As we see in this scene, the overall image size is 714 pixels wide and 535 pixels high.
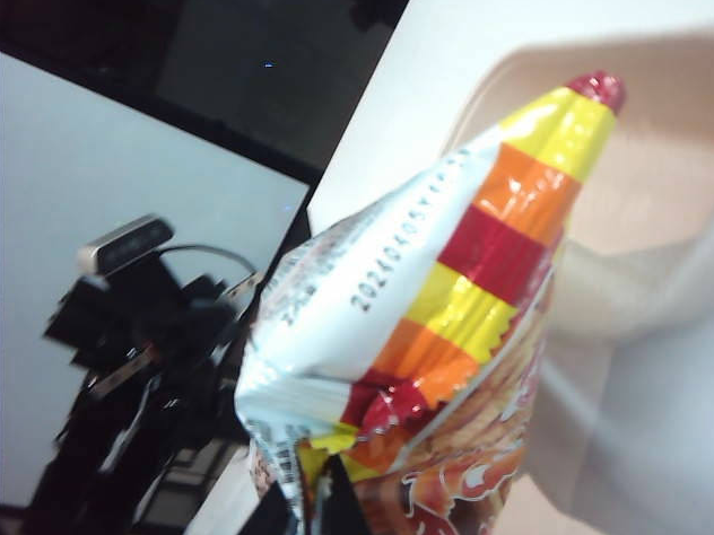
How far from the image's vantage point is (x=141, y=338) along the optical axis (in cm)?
41.9

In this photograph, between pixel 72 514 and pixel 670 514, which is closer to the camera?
pixel 670 514

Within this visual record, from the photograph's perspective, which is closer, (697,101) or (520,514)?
(697,101)

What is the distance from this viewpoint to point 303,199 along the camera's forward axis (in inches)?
46.69

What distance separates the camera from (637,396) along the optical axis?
20.1 centimetres

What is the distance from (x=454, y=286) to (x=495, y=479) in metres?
0.06

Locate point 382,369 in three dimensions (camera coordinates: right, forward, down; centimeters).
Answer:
(0.4, 8.9, 1.8)

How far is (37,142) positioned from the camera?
102.0 centimetres

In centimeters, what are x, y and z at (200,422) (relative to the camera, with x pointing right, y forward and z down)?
(-16.4, 54.5, 16.3)

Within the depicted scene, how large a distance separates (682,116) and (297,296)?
194 mm

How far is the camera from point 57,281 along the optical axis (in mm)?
1156

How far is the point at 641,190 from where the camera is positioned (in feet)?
0.75

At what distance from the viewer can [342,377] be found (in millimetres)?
88

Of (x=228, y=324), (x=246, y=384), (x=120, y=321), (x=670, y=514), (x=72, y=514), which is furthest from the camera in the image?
(x=72, y=514)

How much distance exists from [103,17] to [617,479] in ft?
9.77

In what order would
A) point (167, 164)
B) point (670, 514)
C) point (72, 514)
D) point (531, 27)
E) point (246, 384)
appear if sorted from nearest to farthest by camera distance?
1. point (246, 384)
2. point (670, 514)
3. point (531, 27)
4. point (72, 514)
5. point (167, 164)

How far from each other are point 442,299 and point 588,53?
182 millimetres

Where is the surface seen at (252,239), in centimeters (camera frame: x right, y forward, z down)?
(-24.7, 121.7, -6.5)

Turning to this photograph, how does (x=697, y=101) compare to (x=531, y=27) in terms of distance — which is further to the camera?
(x=531, y=27)

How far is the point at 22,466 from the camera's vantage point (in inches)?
53.15

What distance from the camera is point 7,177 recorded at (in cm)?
103.6

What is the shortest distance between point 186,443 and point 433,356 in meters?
0.54

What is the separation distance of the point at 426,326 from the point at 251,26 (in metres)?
2.92
